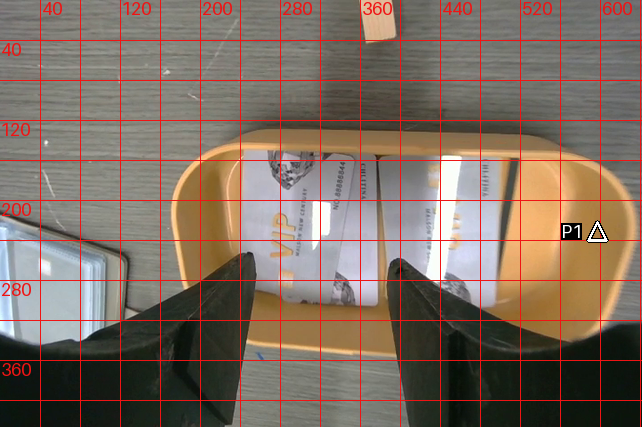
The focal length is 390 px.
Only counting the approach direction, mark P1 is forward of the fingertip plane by 0.018 m.
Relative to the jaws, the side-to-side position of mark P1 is 0.118 m to the right.
